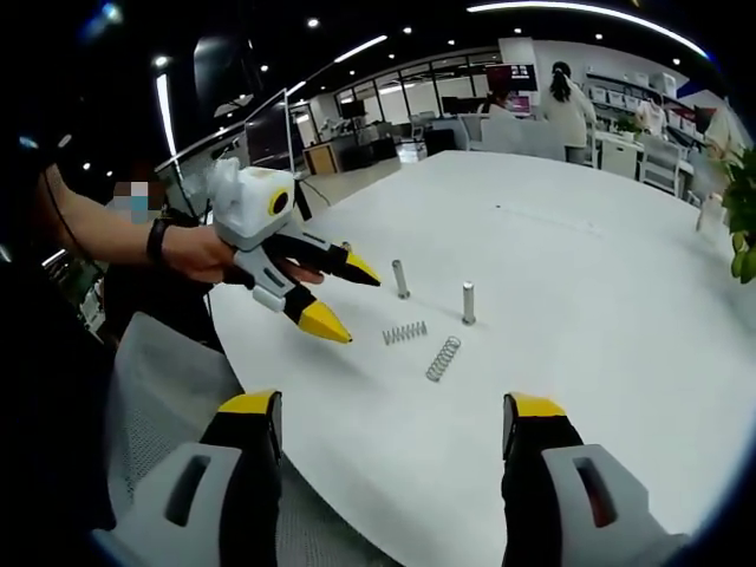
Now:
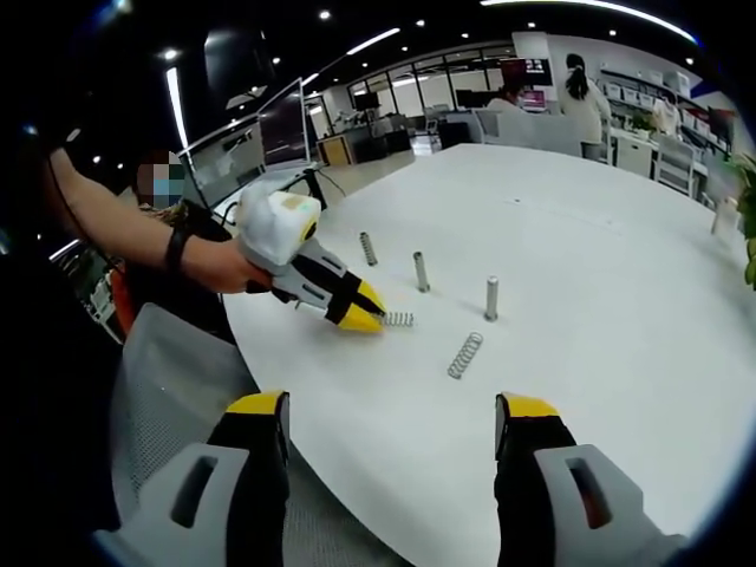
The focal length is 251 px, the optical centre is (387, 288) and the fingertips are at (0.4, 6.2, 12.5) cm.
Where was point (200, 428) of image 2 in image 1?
[191, 434]
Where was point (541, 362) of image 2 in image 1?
[520, 364]
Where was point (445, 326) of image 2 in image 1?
[424, 331]
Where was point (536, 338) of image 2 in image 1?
[515, 341]
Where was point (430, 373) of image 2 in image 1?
[410, 378]
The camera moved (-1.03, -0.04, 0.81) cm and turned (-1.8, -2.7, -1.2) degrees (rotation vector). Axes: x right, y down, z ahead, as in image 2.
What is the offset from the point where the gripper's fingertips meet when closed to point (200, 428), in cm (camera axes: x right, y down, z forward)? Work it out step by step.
In image 1: (191, 434)
Lens distortion: too large to triangulate
Depth ~ 19.7 cm
Right of the camera ~ -22.1 cm
Down from the camera ~ 16.4 cm
From the fingertips = (right, down, depth) - fingertips = (-22.1, 16.4, 19.7) - (0.4, 6.2, 12.5) = (-22.5, 10.2, 7.2) cm
If I closed now, would that point be between the fingertips? no
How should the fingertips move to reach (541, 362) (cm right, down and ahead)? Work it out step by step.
In image 1: (520, 364)
Lens distortion: too large to triangulate
Depth ~ 21.5 cm
Right of the camera ~ 15.8 cm
Down from the camera ~ 7.5 cm
From the fingertips = (right, down, depth) - fingertips = (15.8, 7.5, 21.5) - (0.4, 6.2, 12.5) = (15.4, 1.3, 9.0) cm
If I closed now, would that point be between the fingertips? no
